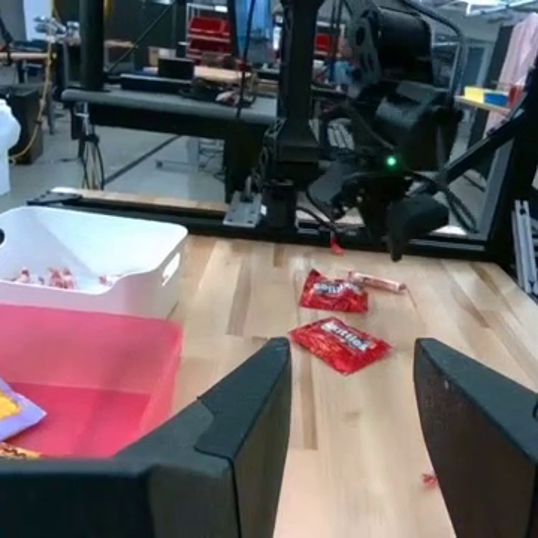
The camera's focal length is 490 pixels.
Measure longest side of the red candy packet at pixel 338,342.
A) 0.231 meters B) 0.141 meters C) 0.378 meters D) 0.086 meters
D)
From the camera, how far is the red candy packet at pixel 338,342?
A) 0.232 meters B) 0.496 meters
B)
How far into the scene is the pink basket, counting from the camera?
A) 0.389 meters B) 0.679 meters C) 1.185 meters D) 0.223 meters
A)
